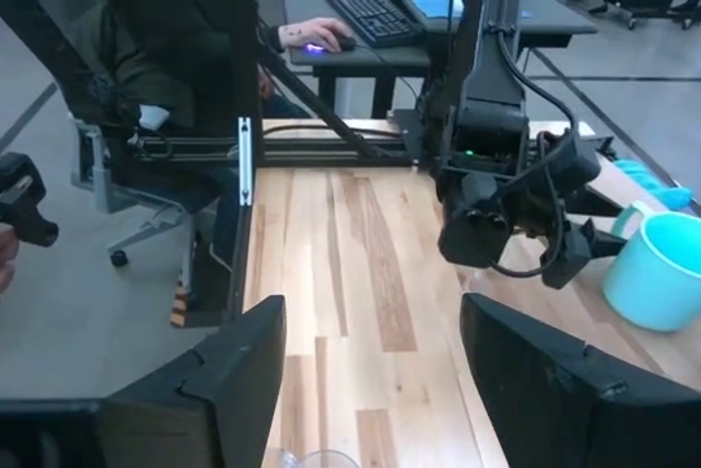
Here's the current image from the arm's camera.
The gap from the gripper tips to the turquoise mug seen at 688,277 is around 15 in.
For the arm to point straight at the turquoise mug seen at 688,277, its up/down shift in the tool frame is 4 in down.
